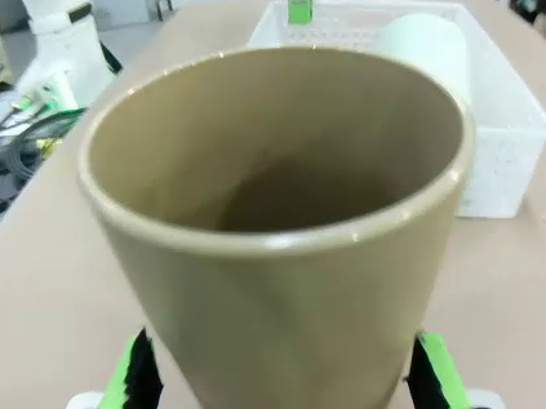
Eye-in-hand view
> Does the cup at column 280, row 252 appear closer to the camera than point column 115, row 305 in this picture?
Yes.
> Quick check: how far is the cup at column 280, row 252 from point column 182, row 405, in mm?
About 175 millimeters.
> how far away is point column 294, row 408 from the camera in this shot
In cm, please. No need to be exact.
About 10 centimeters.
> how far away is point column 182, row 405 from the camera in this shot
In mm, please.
About 210 millimeters.
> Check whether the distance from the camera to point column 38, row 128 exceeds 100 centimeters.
No.
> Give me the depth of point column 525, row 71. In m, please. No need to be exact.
About 0.48 meters.
